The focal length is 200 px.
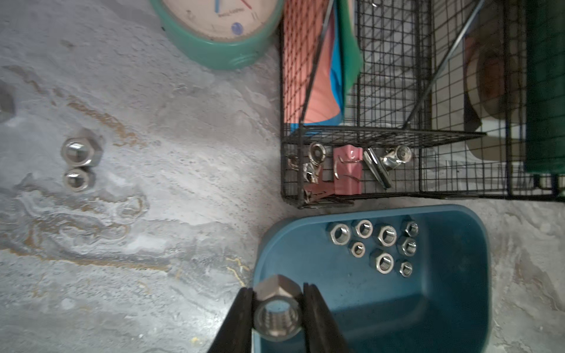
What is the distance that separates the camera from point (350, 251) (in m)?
0.233

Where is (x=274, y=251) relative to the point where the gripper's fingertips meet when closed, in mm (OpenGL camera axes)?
(-3, -22, -119)

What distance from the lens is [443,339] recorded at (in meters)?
0.224

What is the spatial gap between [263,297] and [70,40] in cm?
26.3

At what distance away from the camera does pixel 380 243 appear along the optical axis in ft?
0.770

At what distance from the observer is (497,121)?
178mm

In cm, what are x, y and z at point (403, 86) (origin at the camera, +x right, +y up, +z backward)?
(15.9, 11.1, -24.9)

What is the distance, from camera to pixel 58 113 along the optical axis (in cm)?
17.7

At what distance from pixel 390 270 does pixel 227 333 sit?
0.764ft

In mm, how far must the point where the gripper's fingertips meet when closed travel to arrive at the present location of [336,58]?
119

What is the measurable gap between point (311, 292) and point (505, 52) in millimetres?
243

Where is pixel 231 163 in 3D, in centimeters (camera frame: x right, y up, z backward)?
(-4.8, 1.7, -20.9)

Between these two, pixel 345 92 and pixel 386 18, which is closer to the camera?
pixel 345 92

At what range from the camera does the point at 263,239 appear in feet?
0.644

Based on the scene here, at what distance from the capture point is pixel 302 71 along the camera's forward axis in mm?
145

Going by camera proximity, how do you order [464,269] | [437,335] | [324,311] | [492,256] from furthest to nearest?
[492,256] > [437,335] > [464,269] > [324,311]

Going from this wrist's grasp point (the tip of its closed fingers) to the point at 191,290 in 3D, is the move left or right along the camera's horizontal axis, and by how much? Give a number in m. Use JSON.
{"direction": "left", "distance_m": 0.088}

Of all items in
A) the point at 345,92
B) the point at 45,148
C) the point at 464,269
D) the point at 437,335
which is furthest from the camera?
the point at 437,335

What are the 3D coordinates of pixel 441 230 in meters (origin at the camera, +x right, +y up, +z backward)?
(0.187, -0.053, -0.225)

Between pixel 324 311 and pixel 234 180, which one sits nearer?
pixel 324 311

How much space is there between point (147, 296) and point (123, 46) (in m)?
0.227

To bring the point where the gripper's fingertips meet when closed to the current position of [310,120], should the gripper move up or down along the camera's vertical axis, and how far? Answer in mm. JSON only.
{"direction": "up", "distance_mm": 93}

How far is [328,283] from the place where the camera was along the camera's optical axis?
0.752 feet

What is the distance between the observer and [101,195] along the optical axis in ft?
0.607

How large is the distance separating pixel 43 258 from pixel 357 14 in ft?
1.300

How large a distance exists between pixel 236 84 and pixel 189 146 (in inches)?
3.05
